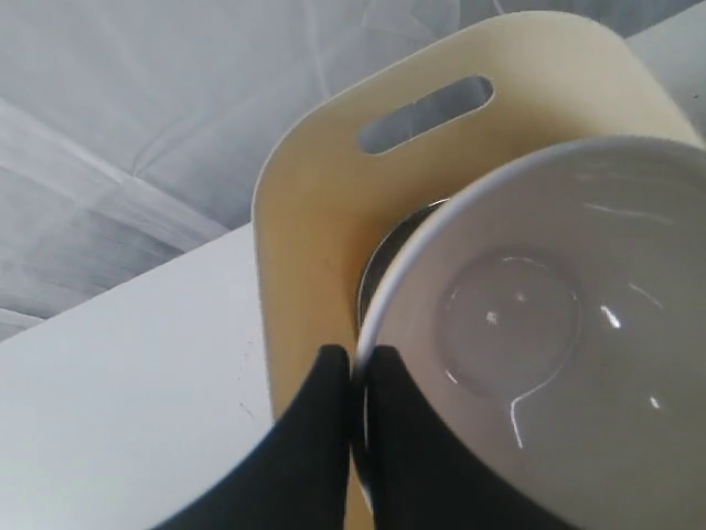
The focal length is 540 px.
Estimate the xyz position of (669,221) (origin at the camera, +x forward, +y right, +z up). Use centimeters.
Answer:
(13.5, 7.8, 0.5)

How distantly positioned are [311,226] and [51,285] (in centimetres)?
43.2

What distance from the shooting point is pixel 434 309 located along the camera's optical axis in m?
0.15

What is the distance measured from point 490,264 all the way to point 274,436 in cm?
9.2

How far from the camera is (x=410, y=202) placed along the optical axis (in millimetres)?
343

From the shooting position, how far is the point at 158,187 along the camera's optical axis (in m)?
0.50

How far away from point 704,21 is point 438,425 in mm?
389

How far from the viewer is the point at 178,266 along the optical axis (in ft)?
1.60

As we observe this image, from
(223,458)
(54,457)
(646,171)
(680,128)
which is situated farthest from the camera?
(54,457)

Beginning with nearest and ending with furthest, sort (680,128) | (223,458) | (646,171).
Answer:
1. (646,171)
2. (680,128)
3. (223,458)

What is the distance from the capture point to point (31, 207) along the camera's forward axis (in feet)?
1.59

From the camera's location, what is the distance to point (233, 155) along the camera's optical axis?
483mm

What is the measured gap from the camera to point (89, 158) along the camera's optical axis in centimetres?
45.0

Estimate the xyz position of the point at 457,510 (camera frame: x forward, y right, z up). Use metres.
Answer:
(0.062, 0.012, -0.030)

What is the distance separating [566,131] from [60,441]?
0.46 m

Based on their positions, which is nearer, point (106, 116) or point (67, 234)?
point (106, 116)

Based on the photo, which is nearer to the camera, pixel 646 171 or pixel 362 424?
pixel 362 424

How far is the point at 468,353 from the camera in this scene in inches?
6.26

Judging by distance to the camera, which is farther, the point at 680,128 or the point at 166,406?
the point at 166,406

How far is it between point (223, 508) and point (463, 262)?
0.10m

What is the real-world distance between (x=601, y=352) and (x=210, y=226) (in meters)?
0.47

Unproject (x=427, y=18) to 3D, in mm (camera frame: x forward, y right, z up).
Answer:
(402, 56, 164)

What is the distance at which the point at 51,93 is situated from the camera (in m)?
0.39
